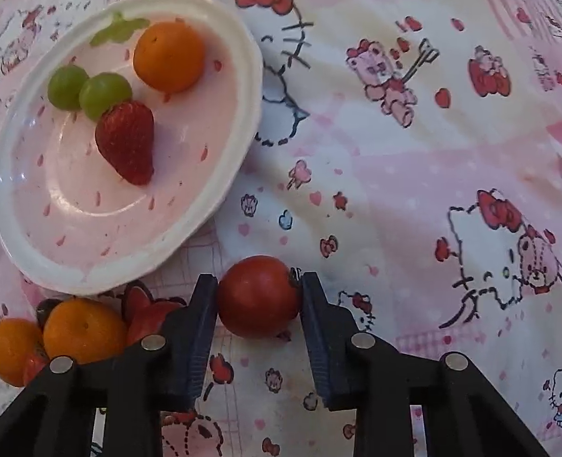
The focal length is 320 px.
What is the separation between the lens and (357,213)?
0.12 m

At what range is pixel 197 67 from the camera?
149 mm

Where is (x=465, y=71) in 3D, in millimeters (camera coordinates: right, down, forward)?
(98, -78, 128)

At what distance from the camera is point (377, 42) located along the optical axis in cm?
13.8

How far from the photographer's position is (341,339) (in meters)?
0.08

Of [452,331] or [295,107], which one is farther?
[295,107]

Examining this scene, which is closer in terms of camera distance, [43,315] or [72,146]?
[43,315]

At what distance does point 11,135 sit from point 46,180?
0.05 metres

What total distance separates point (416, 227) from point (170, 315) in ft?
0.31

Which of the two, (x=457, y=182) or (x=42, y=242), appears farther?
(x=42, y=242)

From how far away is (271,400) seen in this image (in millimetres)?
119

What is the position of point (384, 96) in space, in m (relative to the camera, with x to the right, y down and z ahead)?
(0.051, -0.063, 0.138)

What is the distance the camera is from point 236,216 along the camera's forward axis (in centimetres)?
14.1

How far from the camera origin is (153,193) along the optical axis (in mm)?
157

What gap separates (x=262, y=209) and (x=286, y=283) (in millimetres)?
41

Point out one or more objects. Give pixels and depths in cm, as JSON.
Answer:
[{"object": "round red tomato", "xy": [258, 295], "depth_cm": 10.5}]

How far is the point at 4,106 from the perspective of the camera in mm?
172

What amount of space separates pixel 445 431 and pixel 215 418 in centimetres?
9.8
